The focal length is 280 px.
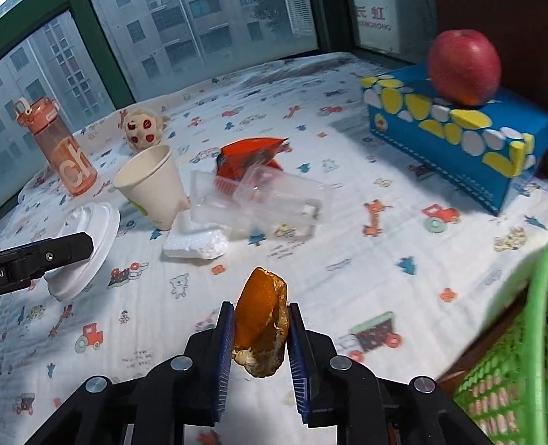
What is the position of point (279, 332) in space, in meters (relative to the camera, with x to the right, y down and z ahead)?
(0.002, 0.043, 0.104)

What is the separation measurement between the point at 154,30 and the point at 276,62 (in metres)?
0.340

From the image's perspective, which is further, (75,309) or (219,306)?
(75,309)

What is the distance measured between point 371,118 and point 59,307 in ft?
1.602

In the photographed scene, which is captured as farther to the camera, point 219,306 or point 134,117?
point 134,117

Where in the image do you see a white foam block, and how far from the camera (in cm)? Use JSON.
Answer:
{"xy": [194, 243], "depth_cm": 26.1}

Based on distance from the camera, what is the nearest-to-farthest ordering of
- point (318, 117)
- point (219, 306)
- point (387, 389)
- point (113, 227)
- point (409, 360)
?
point (387, 389) < point (409, 360) < point (113, 227) < point (219, 306) < point (318, 117)

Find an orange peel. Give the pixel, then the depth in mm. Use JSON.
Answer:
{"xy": [260, 327], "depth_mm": 106}

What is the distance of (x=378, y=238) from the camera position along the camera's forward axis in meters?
0.245

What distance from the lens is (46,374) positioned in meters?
0.202

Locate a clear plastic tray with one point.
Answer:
(258, 199)

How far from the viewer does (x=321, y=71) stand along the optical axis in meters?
0.623

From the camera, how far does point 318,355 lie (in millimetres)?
81

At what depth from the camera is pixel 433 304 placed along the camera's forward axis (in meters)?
0.185

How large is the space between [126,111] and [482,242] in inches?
29.27

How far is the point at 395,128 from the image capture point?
12.56 inches

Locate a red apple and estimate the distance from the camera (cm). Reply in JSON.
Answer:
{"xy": [463, 67], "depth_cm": 19.1}

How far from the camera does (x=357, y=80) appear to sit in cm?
54.2

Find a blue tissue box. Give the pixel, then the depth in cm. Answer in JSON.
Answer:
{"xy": [459, 140], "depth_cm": 22.4}

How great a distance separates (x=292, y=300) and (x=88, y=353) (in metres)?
0.215

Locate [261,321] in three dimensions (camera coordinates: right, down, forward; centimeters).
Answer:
(-0.5, 3.9, 10.7)

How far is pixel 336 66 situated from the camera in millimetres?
633
